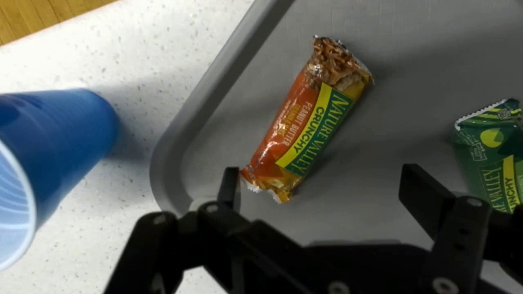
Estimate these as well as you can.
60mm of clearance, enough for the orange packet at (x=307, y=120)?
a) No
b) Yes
b) Yes
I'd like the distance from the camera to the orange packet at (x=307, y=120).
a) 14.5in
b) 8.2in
b) 8.2in
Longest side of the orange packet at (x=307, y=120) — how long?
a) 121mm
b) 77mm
a) 121mm
